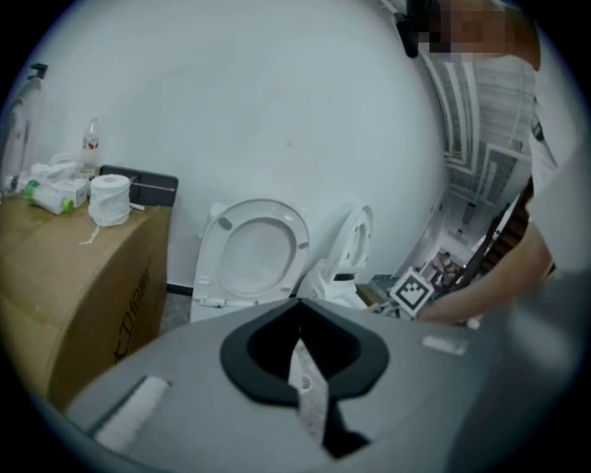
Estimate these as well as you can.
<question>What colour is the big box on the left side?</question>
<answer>The big box on the left is brown.</answer>
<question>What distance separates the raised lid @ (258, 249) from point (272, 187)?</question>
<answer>It's about 0.361 m.</answer>
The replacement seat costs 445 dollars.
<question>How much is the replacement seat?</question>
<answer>445 dollars</answer>
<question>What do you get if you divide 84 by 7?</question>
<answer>Dividing 84 by 7 gives 12.</answer>
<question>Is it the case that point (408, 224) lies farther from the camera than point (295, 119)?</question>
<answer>Yes.</answer>
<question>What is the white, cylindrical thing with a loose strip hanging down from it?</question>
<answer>A roll of toilet paper</answer>
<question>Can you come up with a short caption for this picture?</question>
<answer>Gripper's view of two open toilets</answer>
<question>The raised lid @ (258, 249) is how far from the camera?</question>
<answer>The depth is 0.439 m.</answer>
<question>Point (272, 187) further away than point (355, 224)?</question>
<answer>No.</answer>
